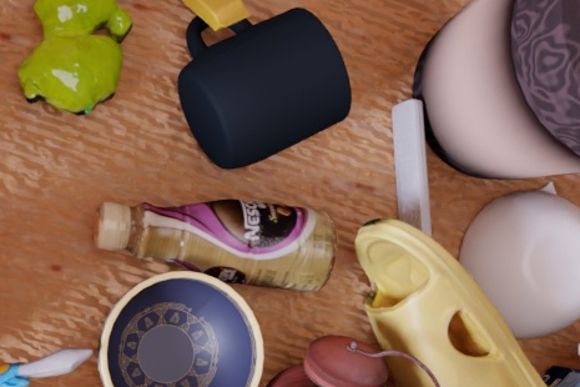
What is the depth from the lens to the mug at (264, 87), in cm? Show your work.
Edges: (176, 87), (351, 87)
Physical span across the line of sight ≈ 12.2 cm
Apparent span = 351 - 176 = 175 px
Focal length ≈ 1140 px
Distance = focal length · physical span / apparent span = 1140 · 12.2 / 175 = 79.5 cm
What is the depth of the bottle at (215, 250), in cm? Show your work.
Edges: (96, 224), (334, 252)
Physical span across the line of sight ≈ 16.8 cm
Apparent span = √((334 - 96)² + (252 - 224)²) = 240 px
Distance = focal length · physical span / apparent span = 1140 · 16.8 / 240 = 79.8 cm
